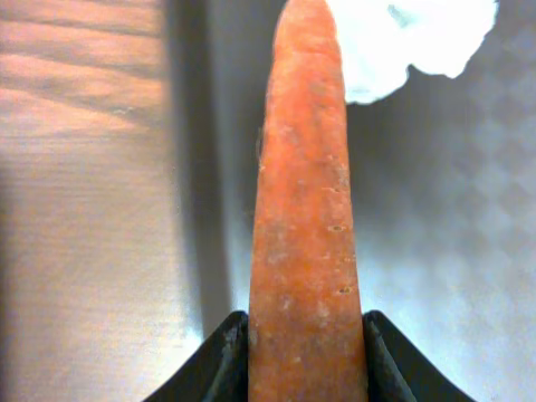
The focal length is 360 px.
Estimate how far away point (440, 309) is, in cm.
15.3
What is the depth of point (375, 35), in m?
0.131
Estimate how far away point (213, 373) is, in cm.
6.3
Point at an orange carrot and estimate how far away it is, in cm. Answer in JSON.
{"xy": [307, 352], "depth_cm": 7.6}
